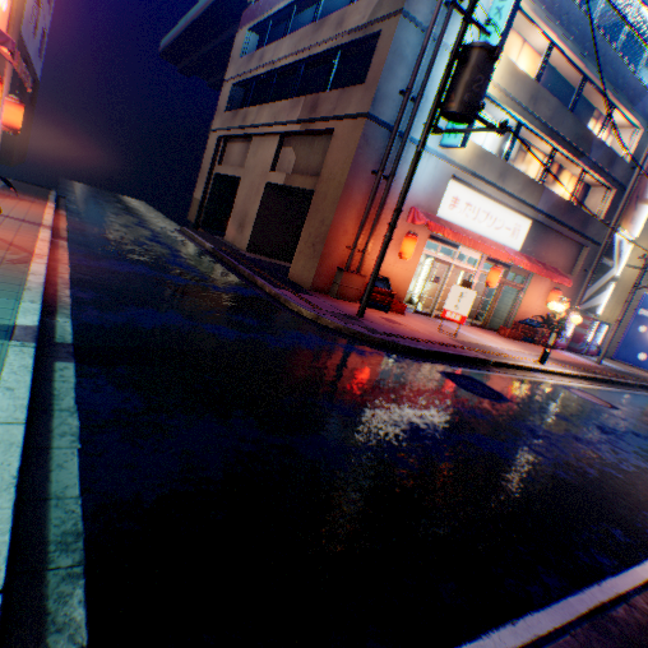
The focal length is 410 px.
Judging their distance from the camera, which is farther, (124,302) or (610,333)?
(610,333)

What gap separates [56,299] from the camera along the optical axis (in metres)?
5.86

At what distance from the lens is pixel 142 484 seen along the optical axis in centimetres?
307

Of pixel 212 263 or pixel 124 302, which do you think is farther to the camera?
pixel 212 263

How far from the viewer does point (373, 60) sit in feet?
41.0

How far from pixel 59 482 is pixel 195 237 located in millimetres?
16424

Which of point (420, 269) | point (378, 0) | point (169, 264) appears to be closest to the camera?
point (169, 264)

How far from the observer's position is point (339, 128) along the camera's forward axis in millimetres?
13432

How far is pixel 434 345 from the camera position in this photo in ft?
37.9

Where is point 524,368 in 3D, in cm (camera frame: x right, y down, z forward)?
(627, 133, 1347)

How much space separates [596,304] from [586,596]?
24276 millimetres

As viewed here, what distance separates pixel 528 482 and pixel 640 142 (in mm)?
22925

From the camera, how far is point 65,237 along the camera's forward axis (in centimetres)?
993

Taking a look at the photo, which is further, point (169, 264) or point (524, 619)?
point (169, 264)

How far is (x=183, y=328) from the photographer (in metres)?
6.59

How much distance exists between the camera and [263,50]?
19811mm

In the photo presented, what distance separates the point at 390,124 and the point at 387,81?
125 centimetres

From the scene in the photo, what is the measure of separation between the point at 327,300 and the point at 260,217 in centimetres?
764

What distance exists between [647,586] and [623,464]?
4.03m

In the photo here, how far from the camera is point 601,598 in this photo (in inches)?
150

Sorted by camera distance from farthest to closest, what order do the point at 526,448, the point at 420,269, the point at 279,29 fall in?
the point at 279,29
the point at 420,269
the point at 526,448

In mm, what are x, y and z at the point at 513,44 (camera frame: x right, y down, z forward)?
(7241, -10835, 15708)

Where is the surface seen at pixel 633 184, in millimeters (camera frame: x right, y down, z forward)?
(15549, -7154, 21468)
